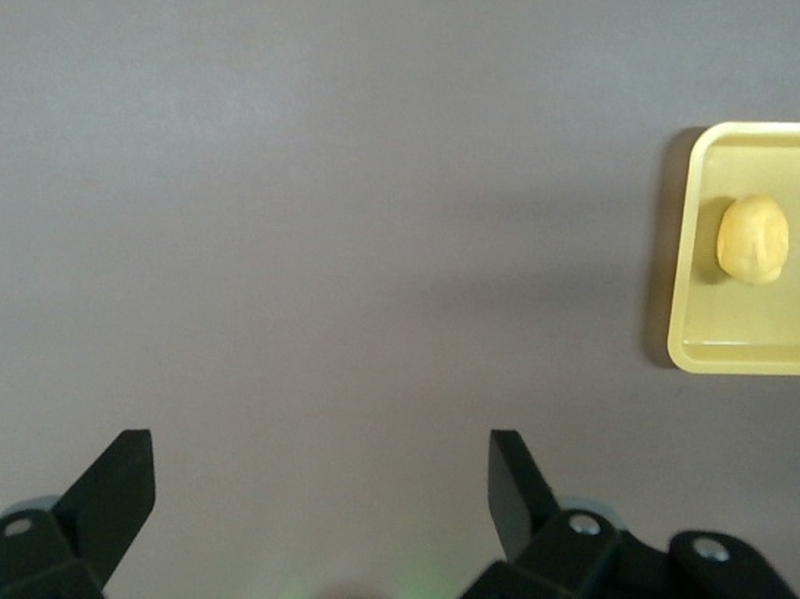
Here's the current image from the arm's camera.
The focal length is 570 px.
* **the potato length (cm):** 8.9
* **dist the tray at column 728, row 327 to the potato at column 755, row 227 (cm):** 12.1
* **the potato depth from viewpoint (cm):** 56.3
